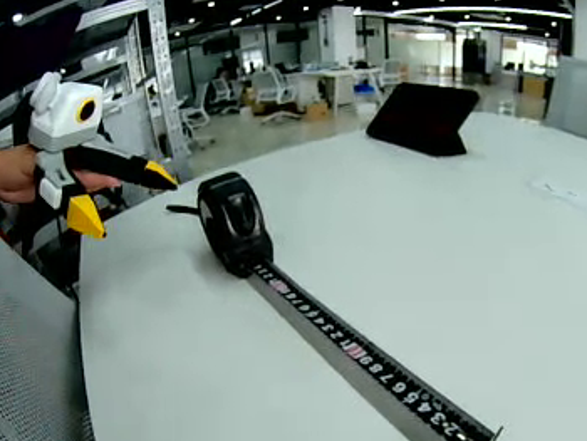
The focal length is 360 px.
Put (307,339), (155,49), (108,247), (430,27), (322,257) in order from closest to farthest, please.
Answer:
1. (307,339)
2. (322,257)
3. (108,247)
4. (155,49)
5. (430,27)

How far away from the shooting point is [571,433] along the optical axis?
12.3 centimetres

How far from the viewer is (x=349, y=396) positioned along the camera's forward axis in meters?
0.186

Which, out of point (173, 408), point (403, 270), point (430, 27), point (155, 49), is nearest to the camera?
point (173, 408)

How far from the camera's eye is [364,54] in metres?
5.306

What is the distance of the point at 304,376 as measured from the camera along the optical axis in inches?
8.12

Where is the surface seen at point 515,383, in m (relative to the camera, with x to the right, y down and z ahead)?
(0.131, 0.094, 0.165)

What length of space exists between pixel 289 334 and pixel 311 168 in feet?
1.174

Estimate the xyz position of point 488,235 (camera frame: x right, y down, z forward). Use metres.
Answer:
(0.189, 0.009, 0.310)

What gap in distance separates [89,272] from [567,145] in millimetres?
891

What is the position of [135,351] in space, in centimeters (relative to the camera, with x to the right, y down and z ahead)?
(-13.6, 9.8, 26.0)

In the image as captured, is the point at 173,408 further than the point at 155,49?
No

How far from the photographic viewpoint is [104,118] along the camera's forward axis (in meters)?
1.119

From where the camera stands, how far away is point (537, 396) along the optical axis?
15.2cm

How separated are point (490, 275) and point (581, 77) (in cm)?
109.9

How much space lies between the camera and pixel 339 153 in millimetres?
615

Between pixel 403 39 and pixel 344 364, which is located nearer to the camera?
pixel 344 364

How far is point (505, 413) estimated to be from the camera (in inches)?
5.86

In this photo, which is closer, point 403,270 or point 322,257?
point 403,270

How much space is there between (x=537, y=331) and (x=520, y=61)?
20.378 ft

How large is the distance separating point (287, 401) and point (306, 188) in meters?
0.330

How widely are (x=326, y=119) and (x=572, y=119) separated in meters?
3.472

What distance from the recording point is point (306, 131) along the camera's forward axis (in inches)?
150.10
